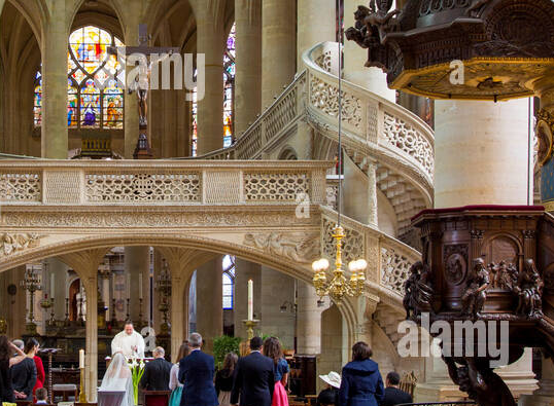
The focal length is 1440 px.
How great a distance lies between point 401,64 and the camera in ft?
42.0

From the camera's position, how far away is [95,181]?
1021 inches

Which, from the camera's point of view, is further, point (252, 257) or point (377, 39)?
point (252, 257)

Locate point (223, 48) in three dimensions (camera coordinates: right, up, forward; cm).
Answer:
(-177, 518, 4813)

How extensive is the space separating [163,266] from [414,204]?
65.2 ft

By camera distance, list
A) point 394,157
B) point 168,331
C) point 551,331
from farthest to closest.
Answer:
1. point 168,331
2. point 394,157
3. point 551,331

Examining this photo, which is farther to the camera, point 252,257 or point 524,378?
point 252,257

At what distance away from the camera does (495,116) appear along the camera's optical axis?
1593 centimetres

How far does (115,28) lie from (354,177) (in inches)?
1275

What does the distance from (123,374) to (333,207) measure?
688 cm

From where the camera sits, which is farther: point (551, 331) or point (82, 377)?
point (82, 377)

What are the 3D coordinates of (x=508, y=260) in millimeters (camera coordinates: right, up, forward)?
(1911, -473, 12217)

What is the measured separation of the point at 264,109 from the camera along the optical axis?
3604 centimetres

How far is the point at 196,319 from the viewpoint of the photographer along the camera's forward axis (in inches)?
1599

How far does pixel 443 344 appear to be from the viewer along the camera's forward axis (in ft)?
40.5

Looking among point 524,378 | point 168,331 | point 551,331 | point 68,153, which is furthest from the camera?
point 68,153

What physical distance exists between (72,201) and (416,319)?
13.8 meters

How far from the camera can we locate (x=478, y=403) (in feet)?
43.9

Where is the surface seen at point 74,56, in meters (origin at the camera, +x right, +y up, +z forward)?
(-7.99, 5.82, 56.34)

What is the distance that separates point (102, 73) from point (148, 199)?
30235 millimetres

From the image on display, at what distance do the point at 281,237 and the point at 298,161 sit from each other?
1.41 meters

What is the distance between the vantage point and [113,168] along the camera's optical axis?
25.9 metres

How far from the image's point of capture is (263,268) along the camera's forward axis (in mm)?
33587
